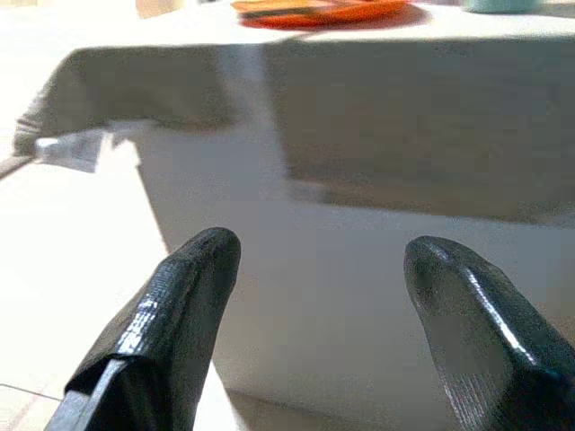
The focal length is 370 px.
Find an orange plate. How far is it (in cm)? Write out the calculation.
Position in the image: (280, 13)
Edge pixels: (239, 13), (388, 13)
Apparent size = 388 - 239 = 149 px
Physical size ≈ 16.4 cm
Distance = focal length * physical size / apparent size = 370 * 16.4 / 149 = 40.7 cm
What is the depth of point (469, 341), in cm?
7.2
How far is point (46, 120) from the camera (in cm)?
43.8
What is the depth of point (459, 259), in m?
0.08
